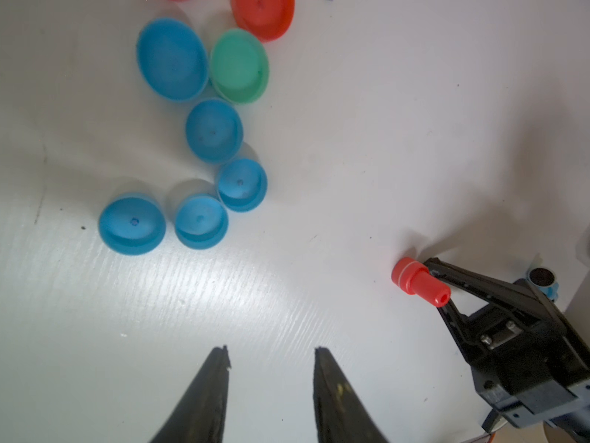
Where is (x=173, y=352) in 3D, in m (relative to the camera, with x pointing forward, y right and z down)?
(0.141, -0.073, 0.073)

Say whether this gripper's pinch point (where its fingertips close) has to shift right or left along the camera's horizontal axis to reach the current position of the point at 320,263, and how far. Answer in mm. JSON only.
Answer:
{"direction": "right", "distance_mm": 27}

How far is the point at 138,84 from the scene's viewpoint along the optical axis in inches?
3.62

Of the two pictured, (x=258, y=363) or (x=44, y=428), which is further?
(x=258, y=363)

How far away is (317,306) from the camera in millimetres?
190

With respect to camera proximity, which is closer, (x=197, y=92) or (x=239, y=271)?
(x=197, y=92)

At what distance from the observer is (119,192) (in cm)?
10.1

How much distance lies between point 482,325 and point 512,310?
0.025 meters

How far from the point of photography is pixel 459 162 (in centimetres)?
21.2

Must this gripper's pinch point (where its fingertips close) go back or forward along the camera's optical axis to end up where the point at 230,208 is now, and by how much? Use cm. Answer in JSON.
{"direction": "forward", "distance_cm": 2.7}

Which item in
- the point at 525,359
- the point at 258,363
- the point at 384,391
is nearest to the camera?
the point at 258,363

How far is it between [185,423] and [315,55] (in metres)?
0.144

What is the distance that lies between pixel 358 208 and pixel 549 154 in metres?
0.248

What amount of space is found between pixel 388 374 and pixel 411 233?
16.6cm

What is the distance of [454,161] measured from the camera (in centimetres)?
20.9

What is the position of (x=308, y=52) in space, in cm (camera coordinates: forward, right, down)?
(12.2, 0.6, -7.7)

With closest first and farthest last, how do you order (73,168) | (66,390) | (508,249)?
(73,168) → (66,390) → (508,249)

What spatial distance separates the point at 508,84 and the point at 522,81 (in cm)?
1.9

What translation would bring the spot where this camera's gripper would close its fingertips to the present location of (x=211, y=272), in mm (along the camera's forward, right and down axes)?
(41, -38, -22)

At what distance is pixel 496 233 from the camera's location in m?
0.289

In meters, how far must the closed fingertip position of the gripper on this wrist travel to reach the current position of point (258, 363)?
0.099

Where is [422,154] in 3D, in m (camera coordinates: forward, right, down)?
(0.188, 0.090, -0.045)

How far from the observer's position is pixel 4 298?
0.301 feet

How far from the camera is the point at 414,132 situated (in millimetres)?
176

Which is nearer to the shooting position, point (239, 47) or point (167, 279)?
point (239, 47)

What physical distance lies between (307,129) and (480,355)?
230 millimetres

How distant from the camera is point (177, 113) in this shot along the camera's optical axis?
10.2 cm
